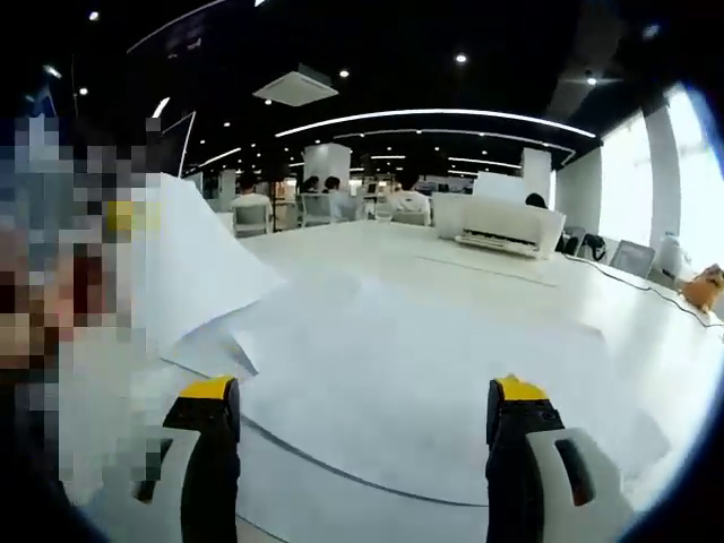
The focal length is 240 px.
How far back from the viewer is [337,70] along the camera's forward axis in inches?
77.56

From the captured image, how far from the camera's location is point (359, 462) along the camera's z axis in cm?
10.1

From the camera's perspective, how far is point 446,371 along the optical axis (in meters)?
0.189

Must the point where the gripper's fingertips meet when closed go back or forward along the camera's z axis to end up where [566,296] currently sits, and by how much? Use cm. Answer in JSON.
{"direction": "forward", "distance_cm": 19.8}

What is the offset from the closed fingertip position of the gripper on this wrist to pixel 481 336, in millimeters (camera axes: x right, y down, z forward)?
(126, 16, 118)

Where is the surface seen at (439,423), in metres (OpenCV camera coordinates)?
(0.050, 0.097, 0.127)

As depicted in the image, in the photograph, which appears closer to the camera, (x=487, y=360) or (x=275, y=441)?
(x=275, y=441)

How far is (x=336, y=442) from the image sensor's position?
118mm

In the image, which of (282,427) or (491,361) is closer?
(282,427)

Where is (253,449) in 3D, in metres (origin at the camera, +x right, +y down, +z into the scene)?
(-0.067, 0.108, 0.106)

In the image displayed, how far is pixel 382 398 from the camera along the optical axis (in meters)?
0.162

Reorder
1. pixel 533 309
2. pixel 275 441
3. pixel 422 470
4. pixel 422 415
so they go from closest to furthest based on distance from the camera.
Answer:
pixel 422 470 → pixel 275 441 → pixel 422 415 → pixel 533 309

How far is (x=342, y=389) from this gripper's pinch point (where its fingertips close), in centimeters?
6.9

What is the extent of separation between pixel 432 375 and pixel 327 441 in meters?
0.109

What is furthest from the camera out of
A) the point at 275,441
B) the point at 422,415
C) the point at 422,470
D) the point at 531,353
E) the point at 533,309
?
the point at 533,309

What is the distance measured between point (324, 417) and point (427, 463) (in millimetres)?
78

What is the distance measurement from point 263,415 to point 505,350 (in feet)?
0.755

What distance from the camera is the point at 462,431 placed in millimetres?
115

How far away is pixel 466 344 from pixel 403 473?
0.562 ft

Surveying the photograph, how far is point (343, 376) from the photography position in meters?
0.199

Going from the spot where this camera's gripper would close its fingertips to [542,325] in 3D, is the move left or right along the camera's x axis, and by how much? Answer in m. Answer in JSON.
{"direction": "right", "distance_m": 0.223}

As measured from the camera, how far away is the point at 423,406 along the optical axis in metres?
0.147

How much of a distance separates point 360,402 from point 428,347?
10.7 centimetres

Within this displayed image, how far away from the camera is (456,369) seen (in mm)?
190

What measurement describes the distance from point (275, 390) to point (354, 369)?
7.5 cm

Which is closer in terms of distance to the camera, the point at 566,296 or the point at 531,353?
the point at 531,353

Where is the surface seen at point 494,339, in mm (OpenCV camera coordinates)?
(149, 73, 232)
